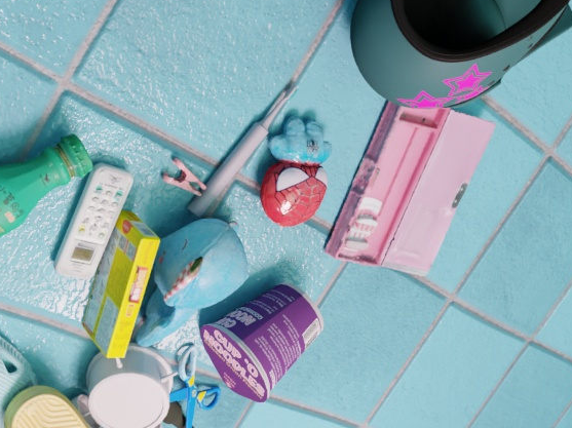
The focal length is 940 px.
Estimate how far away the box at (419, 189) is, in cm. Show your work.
Endpoints: (447, 108), (379, 266)
Physical span ~ 22.7 cm
Span in pixels = sqrt((447 - 379)**2 + (266 - 108)**2) = 172 px
Distance = focal length * physical span / span in pixels = 940 * 22.7 / 172 = 124.1 cm
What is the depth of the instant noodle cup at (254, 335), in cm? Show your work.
Endpoints: (216, 371), (320, 315)
Physical span ~ 15.1 cm
Span in pixels = sqrt((320 - 216)**2 + (371 - 315)**2) = 118 px
Distance = focal length * physical span / span in pixels = 940 * 15.1 / 118 = 120.3 cm
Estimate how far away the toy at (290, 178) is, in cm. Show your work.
Endpoints: (306, 118), (286, 227)
Physical span ~ 13.2 cm
Span in pixels = sqrt((306 - 286)**2 + (227 - 118)**2) = 111 px
Distance = focal length * physical span / span in pixels = 940 * 13.2 / 111 = 111.8 cm
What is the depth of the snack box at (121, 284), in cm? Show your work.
Endpoints: (138, 218), (98, 350)
Physical span ~ 15.5 cm
Span in pixels = sqrt((138 - 98)**2 + (350 - 218)**2) = 138 px
Distance = focal length * physical span / span in pixels = 940 * 15.5 / 138 = 105.6 cm
